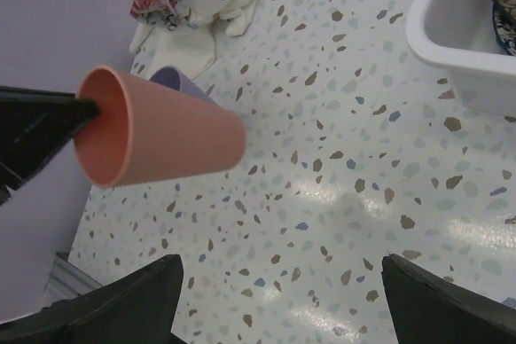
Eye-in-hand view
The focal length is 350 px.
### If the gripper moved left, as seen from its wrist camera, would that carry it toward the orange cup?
Yes.

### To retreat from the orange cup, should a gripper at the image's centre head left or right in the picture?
Right.

